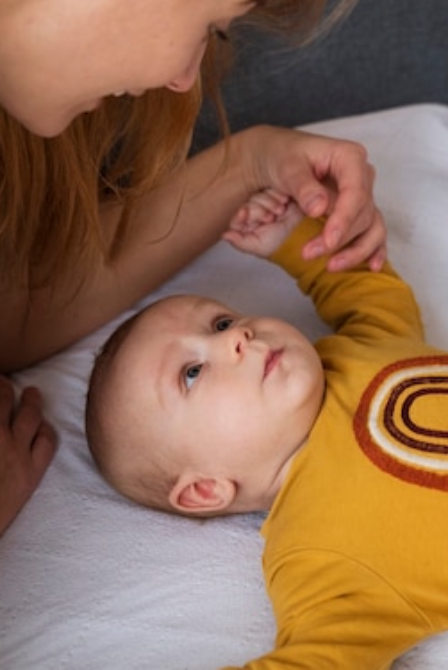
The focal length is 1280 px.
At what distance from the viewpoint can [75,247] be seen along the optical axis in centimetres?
131

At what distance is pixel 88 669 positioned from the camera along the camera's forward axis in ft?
3.68

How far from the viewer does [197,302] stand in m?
1.22

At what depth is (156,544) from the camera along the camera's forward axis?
121 centimetres

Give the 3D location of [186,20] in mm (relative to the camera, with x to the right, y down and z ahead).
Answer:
(-29, -240, 967)

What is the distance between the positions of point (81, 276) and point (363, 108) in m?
0.48

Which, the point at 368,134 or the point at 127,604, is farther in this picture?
the point at 368,134

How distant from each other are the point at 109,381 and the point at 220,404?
109mm

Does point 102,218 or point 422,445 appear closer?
point 422,445

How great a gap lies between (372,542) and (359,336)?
26 centimetres

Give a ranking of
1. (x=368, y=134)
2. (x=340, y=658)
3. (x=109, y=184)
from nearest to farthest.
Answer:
(x=340, y=658), (x=109, y=184), (x=368, y=134)

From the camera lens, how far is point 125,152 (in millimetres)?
1299

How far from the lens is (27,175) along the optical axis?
1212mm

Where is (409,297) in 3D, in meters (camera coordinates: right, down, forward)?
(0.20, -0.04, 1.35)

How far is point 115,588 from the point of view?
1179 millimetres

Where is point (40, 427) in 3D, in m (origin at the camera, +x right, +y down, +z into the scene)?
(-0.18, 0.09, 1.30)

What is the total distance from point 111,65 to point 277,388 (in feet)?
1.10

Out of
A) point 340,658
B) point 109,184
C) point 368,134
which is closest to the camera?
point 340,658

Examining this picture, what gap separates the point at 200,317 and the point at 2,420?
24cm

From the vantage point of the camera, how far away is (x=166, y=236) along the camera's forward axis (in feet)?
4.53

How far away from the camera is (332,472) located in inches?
44.9

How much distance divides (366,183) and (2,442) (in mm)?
449
